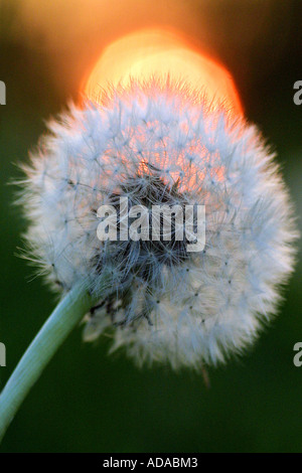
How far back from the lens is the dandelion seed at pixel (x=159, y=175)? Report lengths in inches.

4.4 inches

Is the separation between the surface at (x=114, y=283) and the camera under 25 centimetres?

Yes

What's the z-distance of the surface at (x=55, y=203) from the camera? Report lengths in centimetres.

11.7 centimetres

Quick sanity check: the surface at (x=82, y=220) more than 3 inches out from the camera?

Yes

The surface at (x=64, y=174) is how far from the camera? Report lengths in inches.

4.6 inches

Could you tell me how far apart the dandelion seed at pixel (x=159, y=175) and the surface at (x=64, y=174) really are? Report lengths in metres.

0.015 metres

